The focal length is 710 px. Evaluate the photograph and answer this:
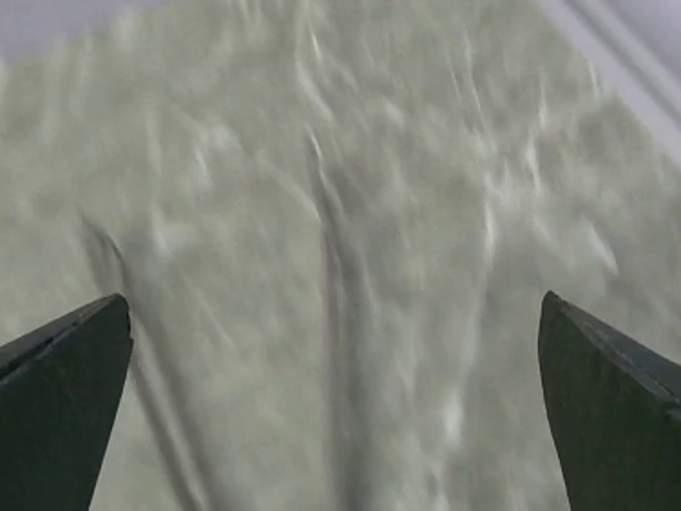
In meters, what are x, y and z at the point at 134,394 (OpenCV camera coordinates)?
(-0.097, 0.065, 0.339)

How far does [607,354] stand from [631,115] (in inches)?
11.75

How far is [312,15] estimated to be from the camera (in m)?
0.452

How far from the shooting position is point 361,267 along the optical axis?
352mm

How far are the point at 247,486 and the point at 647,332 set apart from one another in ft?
0.612

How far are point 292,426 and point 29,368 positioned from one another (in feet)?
0.718

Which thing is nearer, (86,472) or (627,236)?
(86,472)

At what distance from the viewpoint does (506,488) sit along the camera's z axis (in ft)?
0.949

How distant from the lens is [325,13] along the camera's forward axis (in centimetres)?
45.1

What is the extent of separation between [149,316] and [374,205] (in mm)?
127

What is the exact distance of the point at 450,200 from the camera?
1.193 feet

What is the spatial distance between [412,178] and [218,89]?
140 millimetres

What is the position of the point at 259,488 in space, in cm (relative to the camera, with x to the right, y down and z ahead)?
(-3.4, 9.9, 30.7)

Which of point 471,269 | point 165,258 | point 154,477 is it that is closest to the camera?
point 154,477

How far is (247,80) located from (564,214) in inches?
8.09

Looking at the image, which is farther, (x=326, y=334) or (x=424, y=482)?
(x=326, y=334)

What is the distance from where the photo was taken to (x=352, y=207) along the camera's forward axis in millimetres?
371

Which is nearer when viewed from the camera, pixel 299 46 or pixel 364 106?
pixel 364 106

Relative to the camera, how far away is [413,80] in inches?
16.09

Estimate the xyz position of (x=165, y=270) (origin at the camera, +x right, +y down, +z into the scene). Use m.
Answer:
(-0.090, 0.008, 0.371)

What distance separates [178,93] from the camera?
436mm

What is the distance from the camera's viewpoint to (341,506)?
297mm

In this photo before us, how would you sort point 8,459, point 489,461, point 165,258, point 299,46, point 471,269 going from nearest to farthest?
1. point 8,459
2. point 489,461
3. point 471,269
4. point 165,258
5. point 299,46
